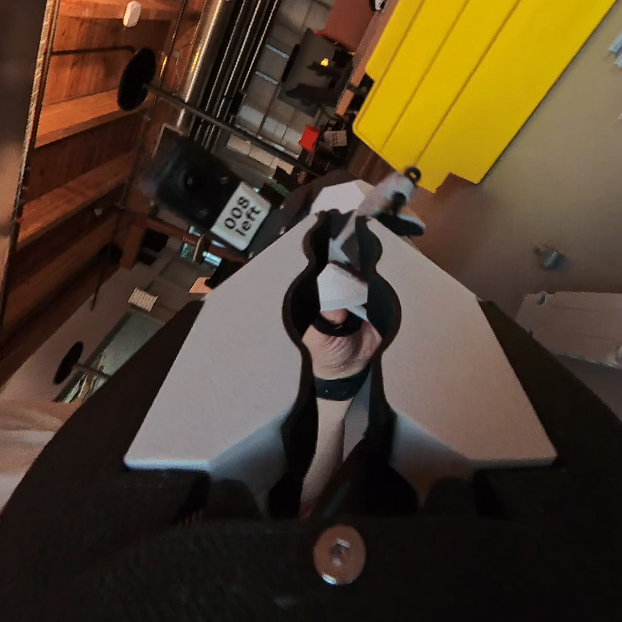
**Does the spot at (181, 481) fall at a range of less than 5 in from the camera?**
yes

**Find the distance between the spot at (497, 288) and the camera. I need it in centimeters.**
22.6 cm.

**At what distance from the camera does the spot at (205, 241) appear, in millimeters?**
Looks like 4450 mm.

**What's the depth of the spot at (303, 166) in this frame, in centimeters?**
About 307.5 cm.

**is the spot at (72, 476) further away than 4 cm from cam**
yes

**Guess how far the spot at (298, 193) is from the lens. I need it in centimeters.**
Estimated at 28.1 cm.

